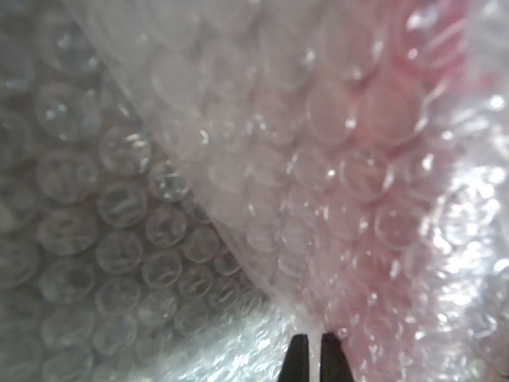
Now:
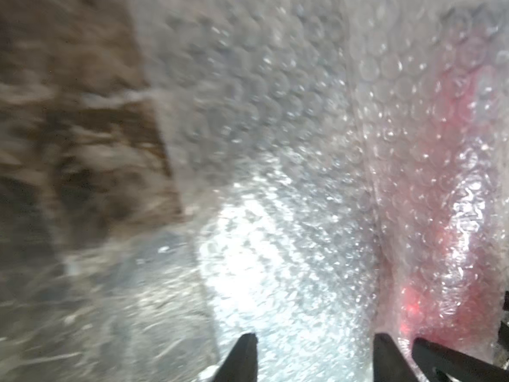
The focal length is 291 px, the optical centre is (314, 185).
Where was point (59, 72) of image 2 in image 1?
out of view
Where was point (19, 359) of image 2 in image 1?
out of view
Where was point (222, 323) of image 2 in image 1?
out of view
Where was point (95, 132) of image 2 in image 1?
out of view
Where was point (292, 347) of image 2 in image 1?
out of view
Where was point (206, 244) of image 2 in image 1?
out of view
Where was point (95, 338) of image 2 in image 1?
out of view
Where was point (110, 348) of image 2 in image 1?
out of view
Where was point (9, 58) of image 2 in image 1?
out of view
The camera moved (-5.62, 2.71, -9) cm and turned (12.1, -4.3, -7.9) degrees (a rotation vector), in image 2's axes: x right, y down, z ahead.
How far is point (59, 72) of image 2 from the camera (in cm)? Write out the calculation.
In image 1: out of view, so can't triangulate
Estimated depth ≈ 9.3 cm
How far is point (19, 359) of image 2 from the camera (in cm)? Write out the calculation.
In image 1: out of view, so can't triangulate
Estimated depth ≈ 10.7 cm
